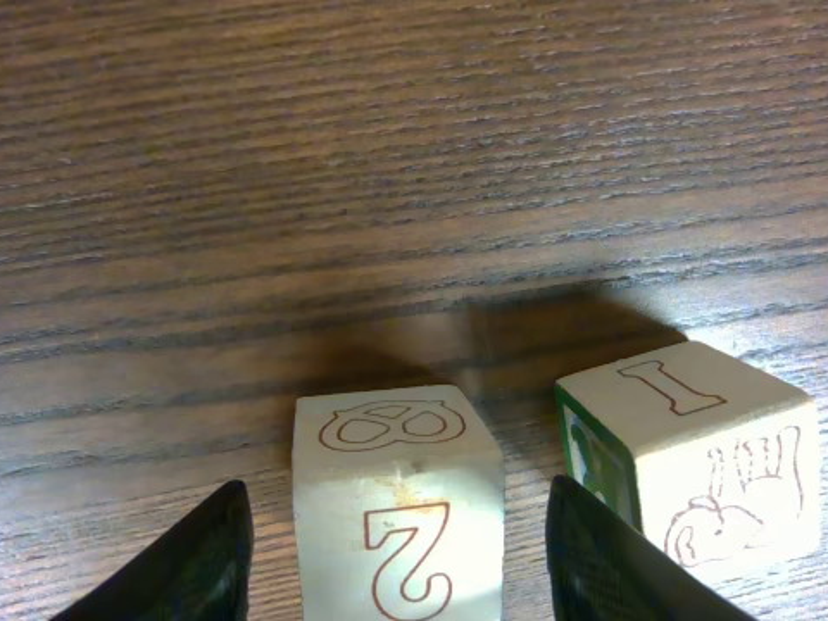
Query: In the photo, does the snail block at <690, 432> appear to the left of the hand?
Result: No.
